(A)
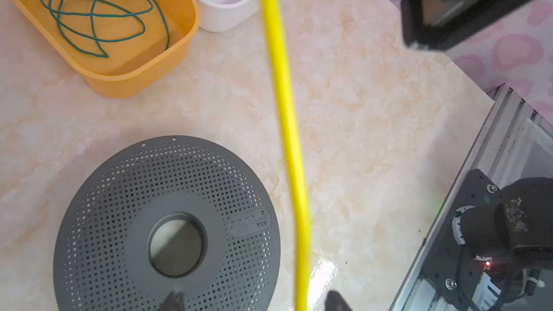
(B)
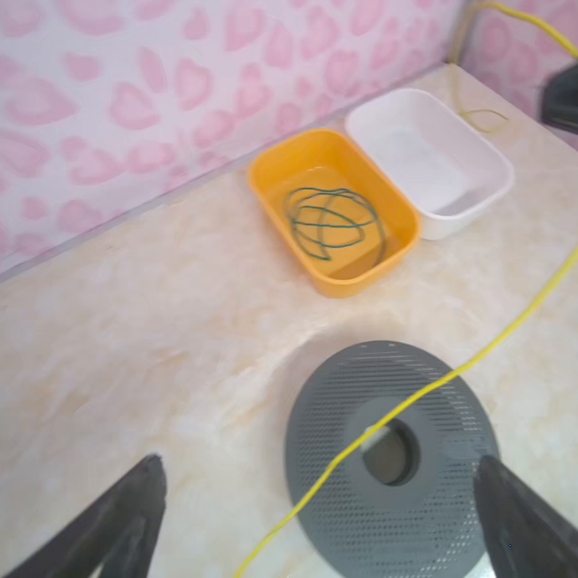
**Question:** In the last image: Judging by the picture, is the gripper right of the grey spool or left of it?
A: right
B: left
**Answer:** B

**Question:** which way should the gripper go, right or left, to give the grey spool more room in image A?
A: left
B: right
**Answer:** B

